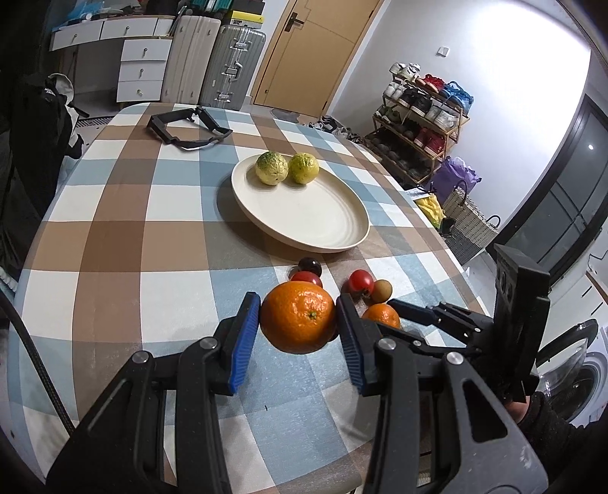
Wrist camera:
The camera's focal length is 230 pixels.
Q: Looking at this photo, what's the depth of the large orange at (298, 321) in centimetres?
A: ~10.3 cm
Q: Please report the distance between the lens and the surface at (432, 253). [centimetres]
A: ~39.6 cm
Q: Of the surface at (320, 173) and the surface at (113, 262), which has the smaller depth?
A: the surface at (113, 262)
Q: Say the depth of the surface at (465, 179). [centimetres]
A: ~115.1 cm
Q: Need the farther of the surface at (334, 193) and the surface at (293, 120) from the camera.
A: the surface at (293, 120)
